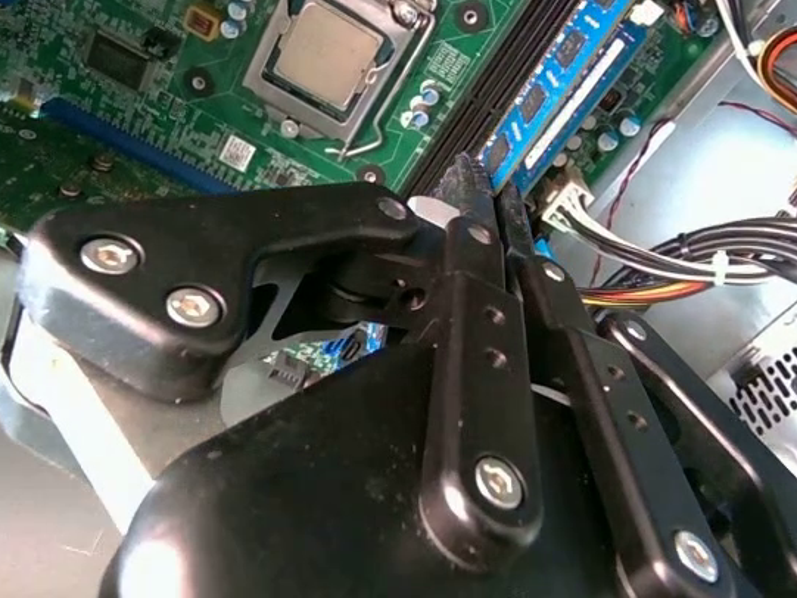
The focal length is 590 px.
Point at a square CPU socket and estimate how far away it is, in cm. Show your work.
Location: (327, 52)
Edges: (287, 31), (364, 76)
Apparent size = √((364 − 287)² + (76 − 31)²) = 89 px
True size ≈ 3.1 cm
Depth = focal length × true size ÷ apparent size = 590 × 3.1 ÷ 89 = 20.6 cm
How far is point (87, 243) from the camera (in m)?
0.074
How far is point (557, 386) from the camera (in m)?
0.101
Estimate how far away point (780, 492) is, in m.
0.091
